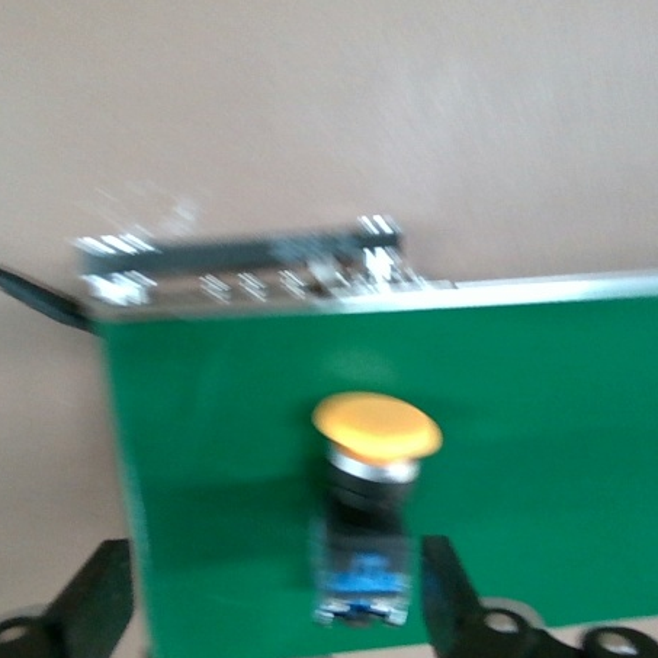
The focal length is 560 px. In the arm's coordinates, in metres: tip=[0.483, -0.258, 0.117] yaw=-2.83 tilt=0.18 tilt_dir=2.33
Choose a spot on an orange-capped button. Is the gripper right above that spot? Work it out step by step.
Orange-capped button: pixel (371, 500)
Going straight down, the gripper lands at: (275, 469)
Error right in the image ≈ 0.035 m
Error up in the image ≈ -0.008 m
Image right, in the arm's axes = (cos(yaw), sin(yaw)) = (cos(-2.83), sin(-2.83)) = (-0.952, -0.307)
Image up, in the arm's axes = (-sin(yaw), cos(yaw)) = (0.307, -0.952)
Move = error right × image right + error up × image up = 0.035 × (-0.952, -0.307) + (-0.008) × (0.307, -0.952) = (-0.036, -0.003) m
New position = tip + move = (0.483, -0.258) + (-0.036, -0.003) = (0.447, -0.261) m
Distance to move = √((-0.036)² + (-0.003)²) = 0.036 m
Lined up (within 0.02 m)? 0.036 ≥ 0.02, so no
